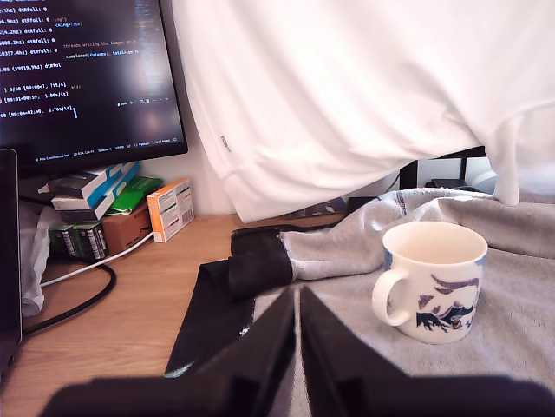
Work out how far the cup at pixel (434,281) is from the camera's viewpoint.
30.2 cm, roughly.
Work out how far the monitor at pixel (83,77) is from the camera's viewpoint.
48.8 cm, roughly.
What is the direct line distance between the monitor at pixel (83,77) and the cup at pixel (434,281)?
I get 46.1 cm.
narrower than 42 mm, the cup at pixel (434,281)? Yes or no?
no
